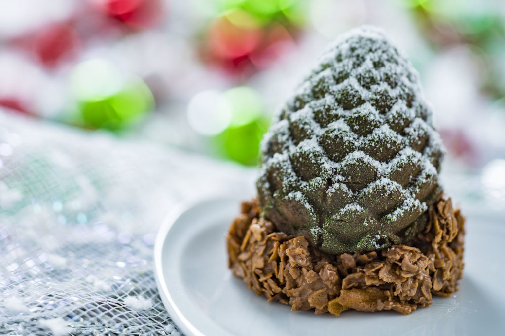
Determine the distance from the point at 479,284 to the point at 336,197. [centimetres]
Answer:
6 centimetres
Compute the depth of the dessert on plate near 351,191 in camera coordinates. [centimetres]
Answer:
24 centimetres
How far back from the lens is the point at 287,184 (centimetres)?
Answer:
25 centimetres
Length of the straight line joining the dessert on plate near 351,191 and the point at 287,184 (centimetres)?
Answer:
2 centimetres
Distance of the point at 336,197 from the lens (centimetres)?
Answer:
24 centimetres
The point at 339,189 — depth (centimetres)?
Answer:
24 centimetres
